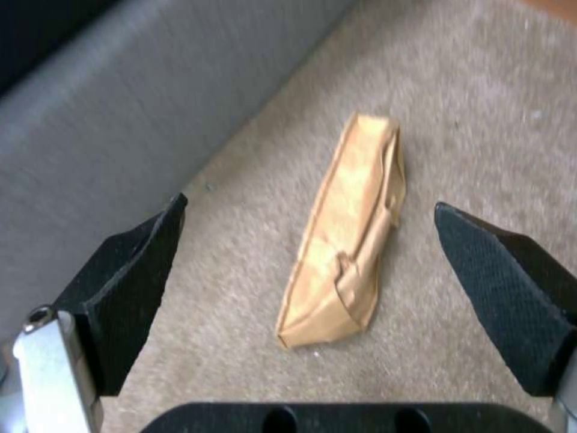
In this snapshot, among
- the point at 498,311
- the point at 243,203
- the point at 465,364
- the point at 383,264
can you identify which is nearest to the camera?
the point at 498,311

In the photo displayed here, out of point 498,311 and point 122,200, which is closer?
point 498,311

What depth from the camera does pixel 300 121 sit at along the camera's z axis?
0.424m

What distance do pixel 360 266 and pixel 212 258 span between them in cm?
20.2

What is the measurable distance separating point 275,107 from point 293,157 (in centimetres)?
8.1

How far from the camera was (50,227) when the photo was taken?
307 mm

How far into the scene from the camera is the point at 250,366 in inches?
12.29

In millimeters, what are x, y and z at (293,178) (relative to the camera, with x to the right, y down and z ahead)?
(2, -39, 391)

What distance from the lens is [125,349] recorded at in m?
0.083

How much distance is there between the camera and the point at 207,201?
0.417 meters

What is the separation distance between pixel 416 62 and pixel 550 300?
0.394m

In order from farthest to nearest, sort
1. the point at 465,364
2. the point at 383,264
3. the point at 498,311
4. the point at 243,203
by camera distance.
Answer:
the point at 243,203 > the point at 383,264 > the point at 465,364 > the point at 498,311

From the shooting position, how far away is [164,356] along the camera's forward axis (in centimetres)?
34.0

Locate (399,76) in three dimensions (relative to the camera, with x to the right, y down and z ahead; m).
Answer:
(0.149, -0.147, 0.405)

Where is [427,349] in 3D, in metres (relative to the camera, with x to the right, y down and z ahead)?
(0.126, 0.091, 0.272)

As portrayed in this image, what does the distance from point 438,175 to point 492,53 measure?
163mm

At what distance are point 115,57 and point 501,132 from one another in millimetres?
415

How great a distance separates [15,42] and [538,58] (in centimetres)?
54.8

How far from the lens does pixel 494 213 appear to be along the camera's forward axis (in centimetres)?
30.5

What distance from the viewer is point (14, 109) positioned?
0.825ft

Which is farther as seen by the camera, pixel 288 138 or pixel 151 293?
pixel 288 138

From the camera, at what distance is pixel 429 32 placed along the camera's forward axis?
0.422 metres

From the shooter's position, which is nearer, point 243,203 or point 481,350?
point 481,350
